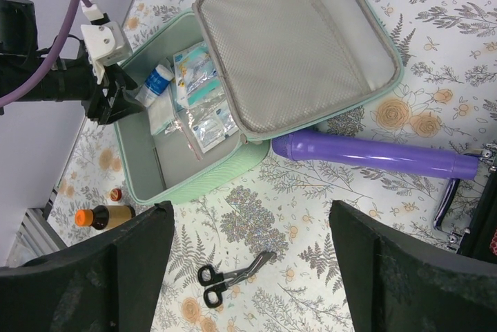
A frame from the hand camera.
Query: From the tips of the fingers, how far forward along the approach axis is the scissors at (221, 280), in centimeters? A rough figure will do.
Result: Around 9 cm to go.
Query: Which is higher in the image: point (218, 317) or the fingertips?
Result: The fingertips are higher in the image.
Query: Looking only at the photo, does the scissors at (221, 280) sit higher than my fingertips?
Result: No.
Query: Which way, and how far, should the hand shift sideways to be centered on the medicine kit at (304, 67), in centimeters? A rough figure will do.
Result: Best guess: 7 cm right.
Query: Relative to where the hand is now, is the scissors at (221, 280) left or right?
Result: Easy: left.
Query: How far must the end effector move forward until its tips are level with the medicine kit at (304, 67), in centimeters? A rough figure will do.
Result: That'd be 26 cm.
